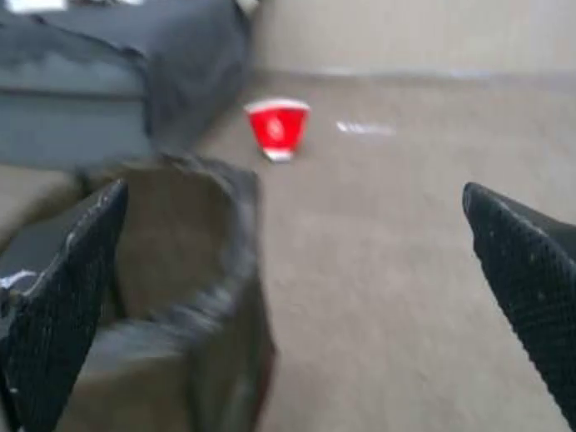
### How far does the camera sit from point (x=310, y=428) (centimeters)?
About 49.3 cm.

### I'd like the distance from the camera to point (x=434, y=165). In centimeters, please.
About 97.4 cm.

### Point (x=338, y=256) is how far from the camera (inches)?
About 29.1 in.

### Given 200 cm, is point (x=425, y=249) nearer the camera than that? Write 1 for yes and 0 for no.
1

